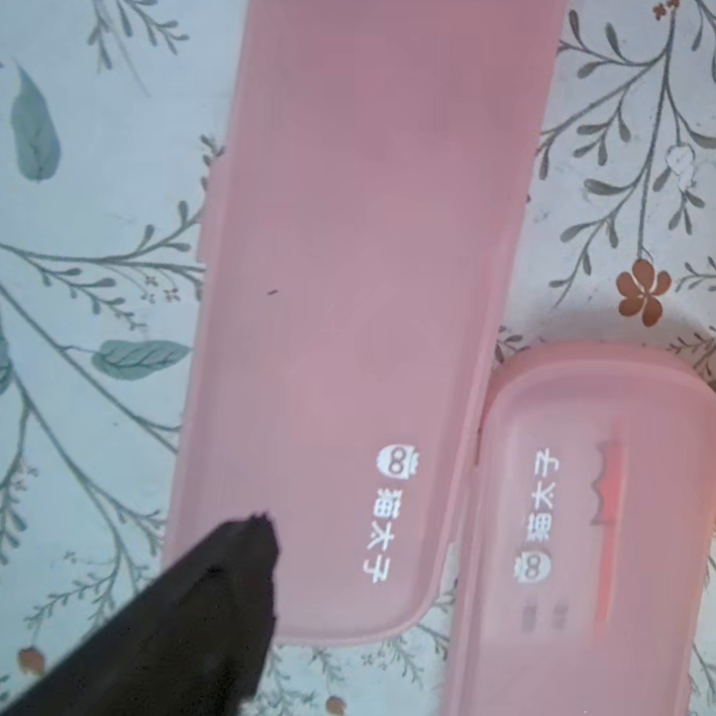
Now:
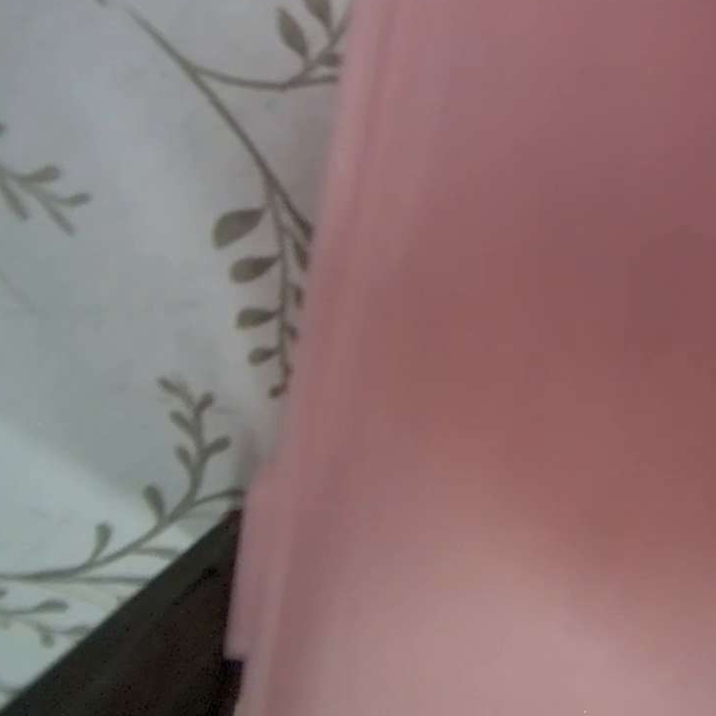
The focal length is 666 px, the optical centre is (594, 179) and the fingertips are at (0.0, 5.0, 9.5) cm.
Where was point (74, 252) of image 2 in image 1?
[174, 63]
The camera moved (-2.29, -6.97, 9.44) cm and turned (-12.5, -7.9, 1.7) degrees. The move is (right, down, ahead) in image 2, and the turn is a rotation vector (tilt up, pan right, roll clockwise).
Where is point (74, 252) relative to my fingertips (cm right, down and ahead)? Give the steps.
In image 1: (174, 63)
Lens distortion: small
Without the rotation = (174, 63) rotated by (12.5, 7.9, -1.7) degrees = (267, -69)
Shift in y = -69 − 252 = -321 px
Pixels from centre = -69 − 179 = -248 px
Depth = (focal length × move down − pixels from centre × move ahead) ÷ shift = (666 × (-6.97) − (-248) × 9.44) ÷ (-321) = (-4642.02 − (-2341.12)) ÷ (-321) = -2300.9 ÷ (-321) = 7.2 cm
Right of the camera = (x − centre x) × depth ÷ focal length = (74 − 594) × 7.2 ÷ 666 = -5.6 cm
Down from the camera = (y − centre y) × depth ÷ focal length = (252 − 179) × 7.2 ÷ 666 = 0.8 cm
From the fingertips = (right, down, depth) − fingertips = (-5.6, 0.8, 7.2) − (0.0, 5.0, 9.5) = (-5.6, -4.2, -2.3) cm
Would the fingertips close on that exact spot? no
